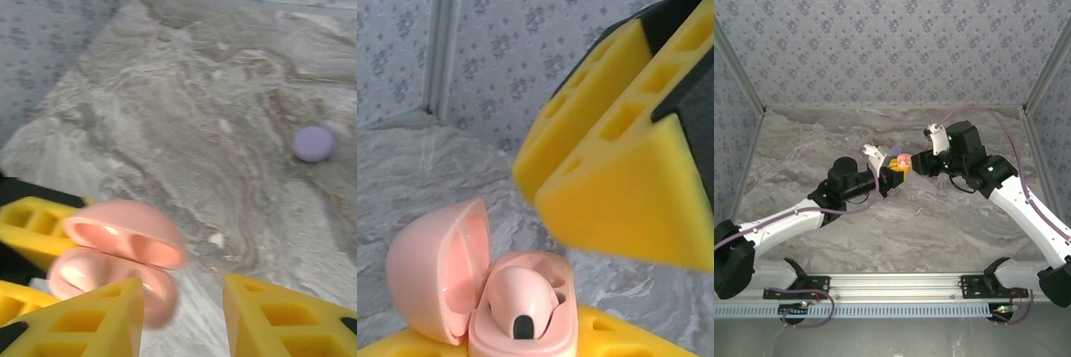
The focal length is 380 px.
The z-distance from the camera to point 437,56 is 77.6 cm.
The camera depth at point 668,134 is 6.6 cm.
The 3D distance between point 437,56 and point 413,317 comes to 78.5 cm.
